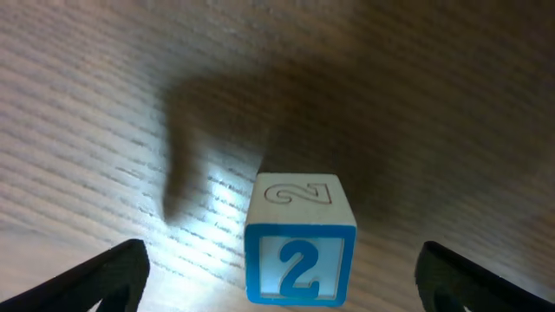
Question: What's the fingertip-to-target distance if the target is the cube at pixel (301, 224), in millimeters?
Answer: 28 mm.

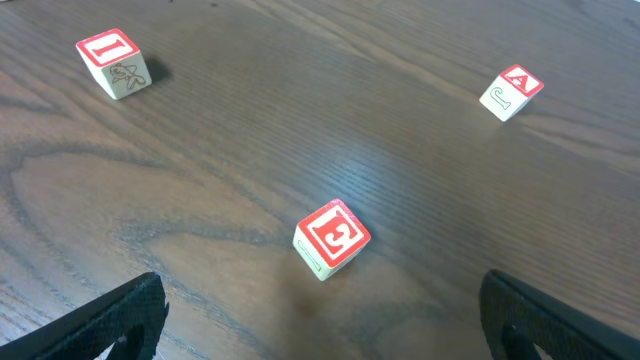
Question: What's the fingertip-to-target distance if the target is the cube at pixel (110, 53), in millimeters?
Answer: 215 mm.

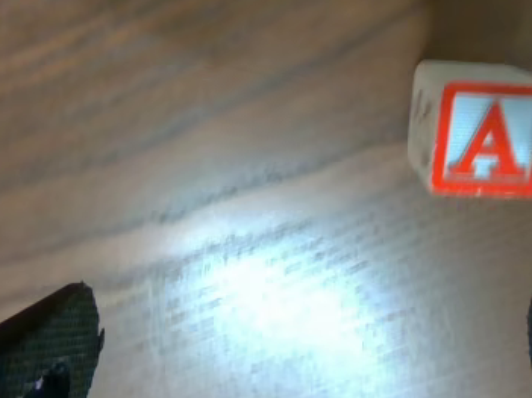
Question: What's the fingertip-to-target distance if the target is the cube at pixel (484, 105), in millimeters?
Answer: 67 mm.

